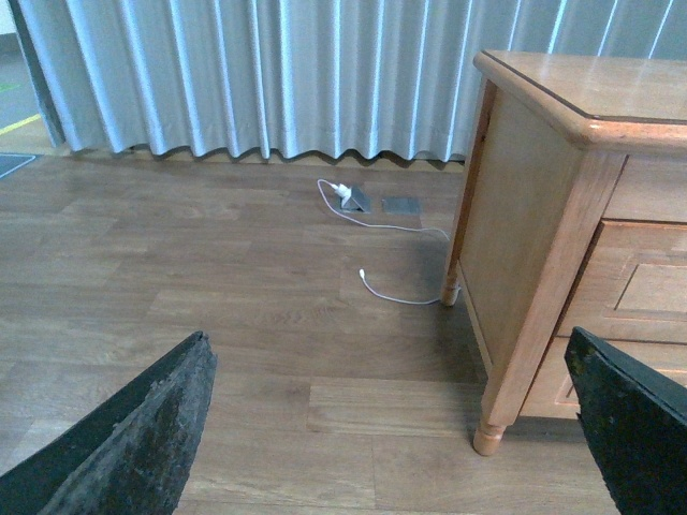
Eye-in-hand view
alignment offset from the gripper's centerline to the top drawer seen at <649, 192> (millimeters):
right 273 / down 69
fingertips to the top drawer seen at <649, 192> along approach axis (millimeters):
292
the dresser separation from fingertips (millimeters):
388
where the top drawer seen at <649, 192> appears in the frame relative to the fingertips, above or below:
above
